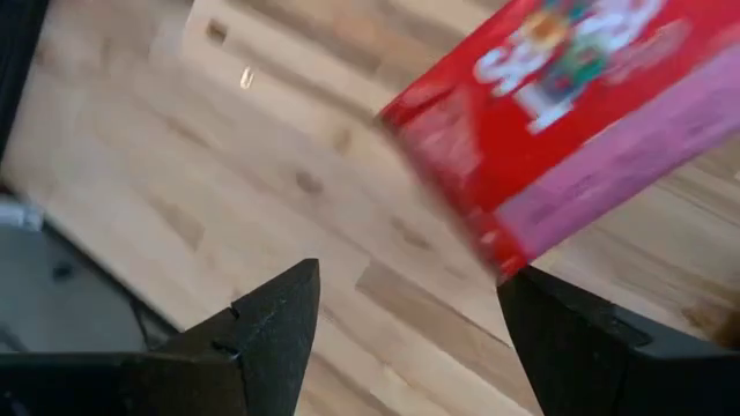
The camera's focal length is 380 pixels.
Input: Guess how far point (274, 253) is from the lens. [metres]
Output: 0.423 m, roughly.
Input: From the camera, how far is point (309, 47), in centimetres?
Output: Depth: 21.1 cm.
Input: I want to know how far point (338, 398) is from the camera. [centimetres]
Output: Around 41.2 cm.
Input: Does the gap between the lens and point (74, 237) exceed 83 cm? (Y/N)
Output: N
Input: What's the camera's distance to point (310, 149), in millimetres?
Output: Close to 399 mm.
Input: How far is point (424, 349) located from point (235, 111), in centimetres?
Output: Roughly 33.2 cm in a straight line.
